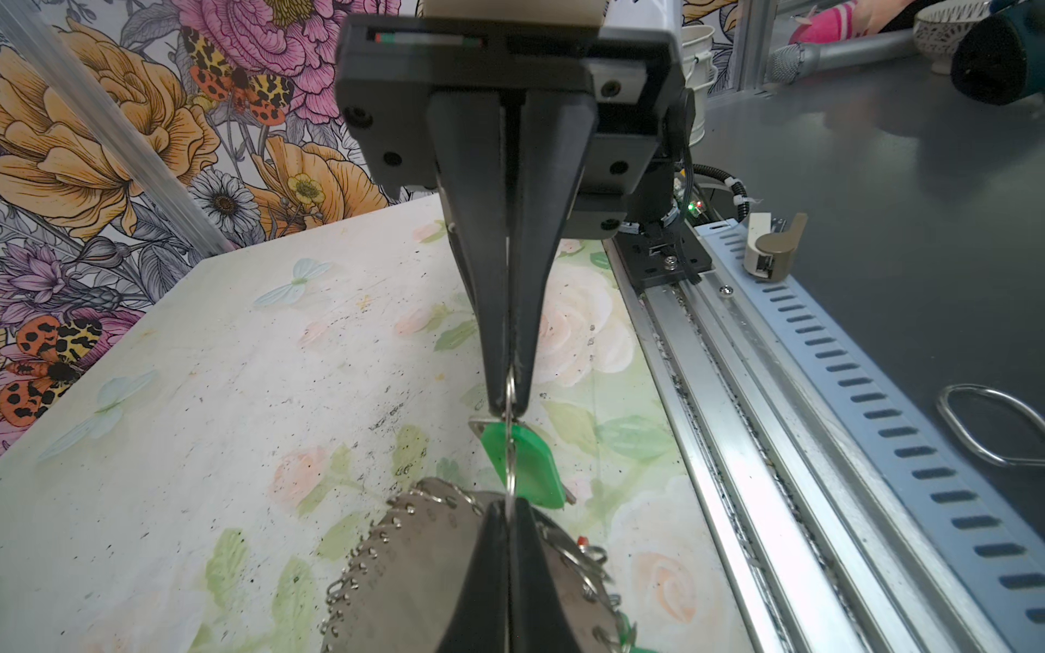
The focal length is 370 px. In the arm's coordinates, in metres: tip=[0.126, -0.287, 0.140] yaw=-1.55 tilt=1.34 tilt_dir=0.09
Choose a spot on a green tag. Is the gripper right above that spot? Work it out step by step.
Green tag: at (531, 445)
Spot straight below the gripper: (583, 642)
Gap right in the picture ~ 0.008 m (measured parallel to the ground, though from here the point appears left of the landing spot)
Gap up in the picture ~ 0.017 m
Picture right, in the arm's axes = (cos(yaw), sin(yaw)) = (cos(-1.55), sin(-1.55)) = (0.021, -1.000)
Picture up, in the arm's axes = (-sin(yaw), cos(yaw)) = (1.000, 0.021)
Move = gap right * picture right + gap up * picture up = 0.008 * (0.021, -1.000) + 0.017 * (1.000, 0.021) = (0.017, -0.008) m
New position = tip + move = (0.126, -0.287) + (0.017, -0.008) = (0.143, -0.295) m
Distance to move = sqrt(0.017**2 + (-0.008)**2) = 0.019 m
Lined up (within 0.02 m)? 0.019 < 0.02, so yes
